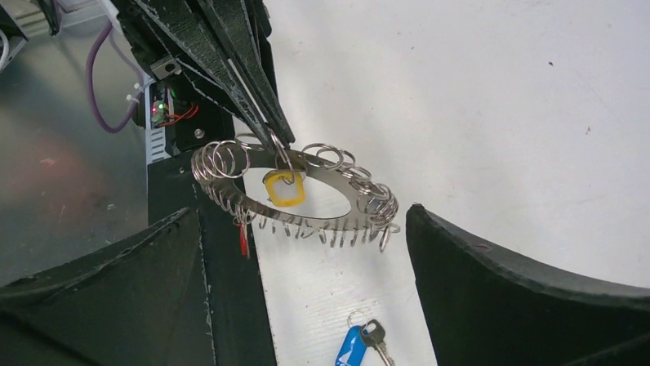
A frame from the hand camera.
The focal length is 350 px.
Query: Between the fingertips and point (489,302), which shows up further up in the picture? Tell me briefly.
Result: In the picture, the fingertips appear further up.
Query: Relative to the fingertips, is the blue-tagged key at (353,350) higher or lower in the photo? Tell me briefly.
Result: In the photo, the blue-tagged key at (353,350) appears lower than the fingertips.
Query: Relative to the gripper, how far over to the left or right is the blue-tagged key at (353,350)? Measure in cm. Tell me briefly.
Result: 4.8 cm right or so.
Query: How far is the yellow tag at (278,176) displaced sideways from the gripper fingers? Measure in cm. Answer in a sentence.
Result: I'd say 1.4 cm left.
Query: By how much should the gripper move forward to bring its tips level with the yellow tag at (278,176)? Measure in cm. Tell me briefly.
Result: 4.8 cm in the pointing direction.
